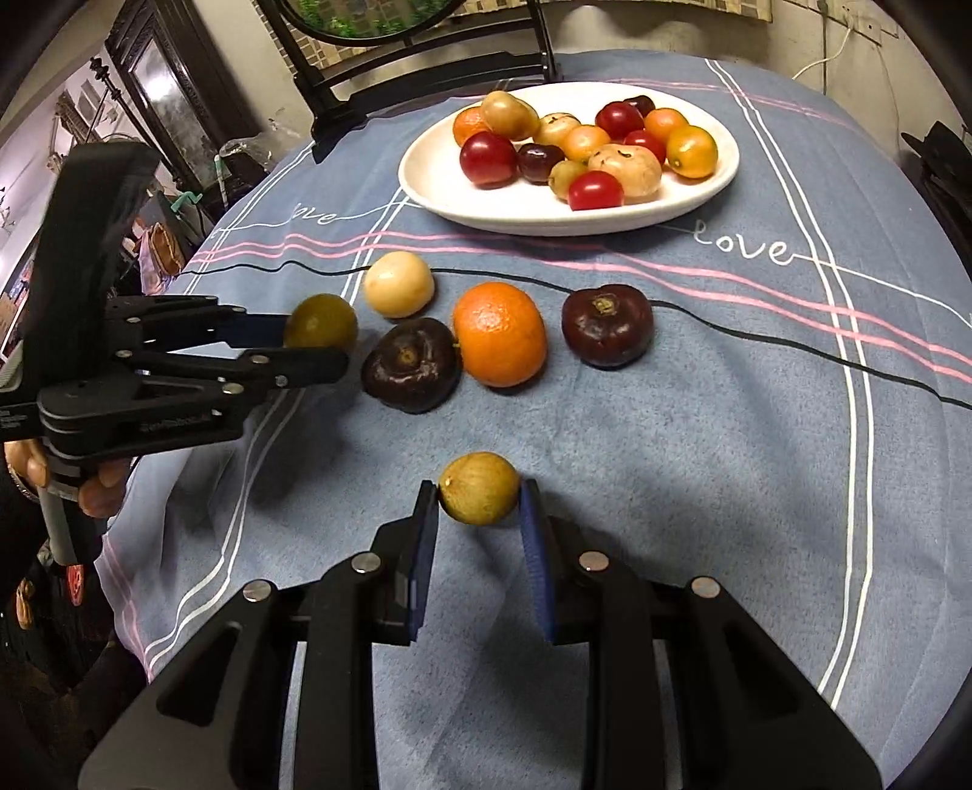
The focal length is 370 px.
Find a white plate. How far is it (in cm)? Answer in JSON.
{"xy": [430, 157], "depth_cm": 26.4}
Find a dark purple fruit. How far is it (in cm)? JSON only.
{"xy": [413, 369], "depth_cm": 16.5}
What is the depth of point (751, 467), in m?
0.116
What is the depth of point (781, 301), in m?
0.141
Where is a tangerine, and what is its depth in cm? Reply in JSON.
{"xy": [497, 324], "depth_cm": 14.1}
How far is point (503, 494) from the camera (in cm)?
11.6
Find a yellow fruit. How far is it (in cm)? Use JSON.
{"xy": [480, 484], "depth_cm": 11.5}
